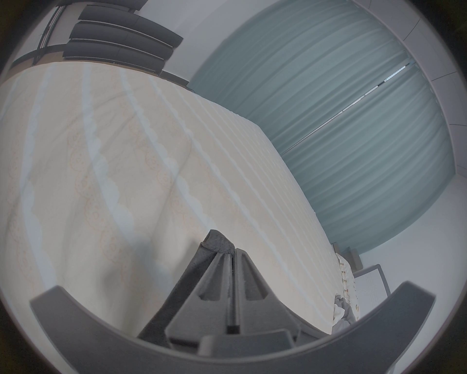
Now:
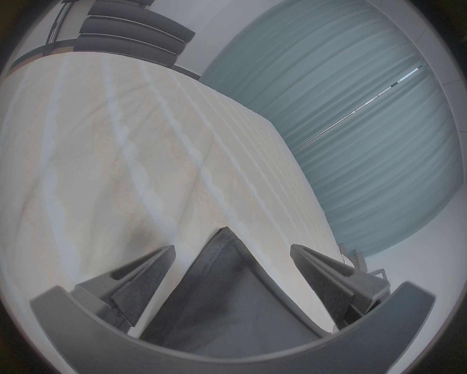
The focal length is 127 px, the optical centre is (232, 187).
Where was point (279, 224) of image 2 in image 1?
[267, 230]
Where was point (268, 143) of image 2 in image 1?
[255, 147]
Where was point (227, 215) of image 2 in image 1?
[205, 226]
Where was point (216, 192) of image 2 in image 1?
[193, 203]
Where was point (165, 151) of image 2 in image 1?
[138, 163]
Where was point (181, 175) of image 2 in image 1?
[154, 188]
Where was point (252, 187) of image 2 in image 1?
[235, 194]
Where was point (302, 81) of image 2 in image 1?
[289, 84]
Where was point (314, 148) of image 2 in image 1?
[303, 149]
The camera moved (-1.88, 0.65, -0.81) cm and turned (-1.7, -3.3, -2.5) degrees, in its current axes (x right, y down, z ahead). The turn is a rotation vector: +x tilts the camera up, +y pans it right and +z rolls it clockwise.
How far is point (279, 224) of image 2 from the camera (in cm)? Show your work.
Same point in image 1: (267, 230)
Lens distortion: small
With the camera's turn undone = (267, 230) rotated by (1.7, 3.3, 2.5) degrees = (273, 228)
Disparity in x = 273 - 279 = -6 px, too small to triangulate
Depth ≈ 24.3 cm
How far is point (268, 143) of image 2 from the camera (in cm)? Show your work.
Same point in image 1: (255, 147)
Lens distortion: small
With the camera's turn undone = (255, 147) rotated by (1.7, 3.3, 2.5) degrees = (265, 144)
Disparity in x = 265 - 268 = -3 px, too small to triangulate
Depth ≈ 49.2 cm
